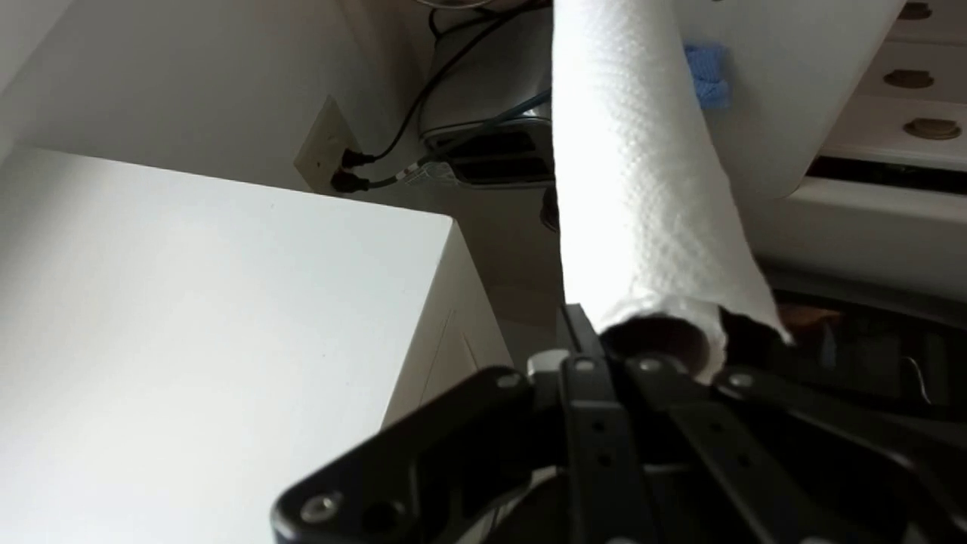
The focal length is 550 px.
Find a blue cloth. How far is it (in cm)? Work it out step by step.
Position in the image: (703, 55)
Endpoints: (704, 45), (711, 108)
Span in pixels = sqrt((711 - 704)^2 + (108 - 45)^2) = 63 px
Actual span ≈ 7.7 cm
Distance = focal length * actual span / span in pixels = 550 * 7.7 / 63 = 67.2 cm
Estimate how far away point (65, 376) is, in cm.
28.7
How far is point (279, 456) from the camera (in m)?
0.253
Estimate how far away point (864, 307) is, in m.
1.048
